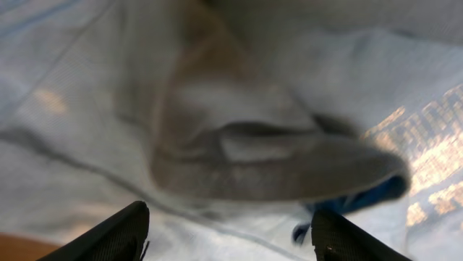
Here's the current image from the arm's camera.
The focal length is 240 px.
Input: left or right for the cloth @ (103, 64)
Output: Left
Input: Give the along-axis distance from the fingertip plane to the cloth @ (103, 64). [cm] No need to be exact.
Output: About 2cm
